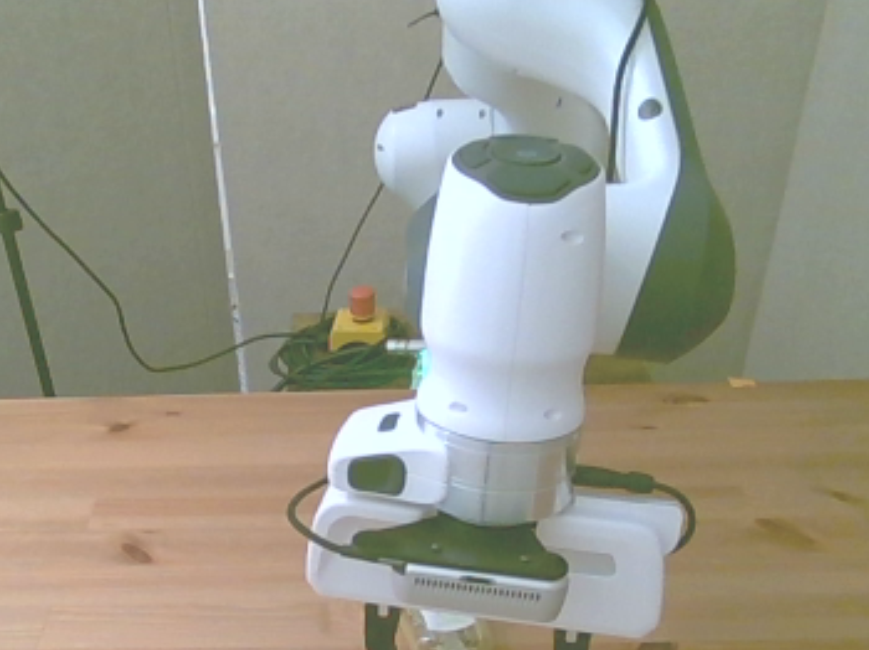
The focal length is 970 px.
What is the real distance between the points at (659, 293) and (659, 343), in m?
0.031
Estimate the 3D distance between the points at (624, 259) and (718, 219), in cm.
5.6
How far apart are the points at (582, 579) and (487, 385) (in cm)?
13.2
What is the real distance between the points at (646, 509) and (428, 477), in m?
0.120
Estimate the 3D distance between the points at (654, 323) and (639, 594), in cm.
14.6
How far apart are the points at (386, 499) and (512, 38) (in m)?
0.322
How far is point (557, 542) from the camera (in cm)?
52.4
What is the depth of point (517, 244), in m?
0.432
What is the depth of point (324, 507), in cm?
53.6
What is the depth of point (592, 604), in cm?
53.3
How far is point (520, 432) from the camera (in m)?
0.472
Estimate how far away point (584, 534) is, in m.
0.515
